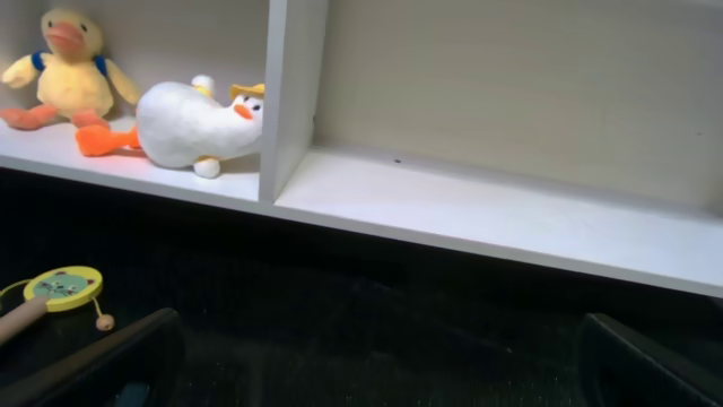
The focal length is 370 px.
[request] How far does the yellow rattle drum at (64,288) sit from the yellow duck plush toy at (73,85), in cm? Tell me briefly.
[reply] Just about 21.5 cm.
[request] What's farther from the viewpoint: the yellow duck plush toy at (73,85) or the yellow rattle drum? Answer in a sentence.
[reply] The yellow duck plush toy is the more distant one.
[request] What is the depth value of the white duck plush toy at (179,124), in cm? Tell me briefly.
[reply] 31.1 cm, roughly.
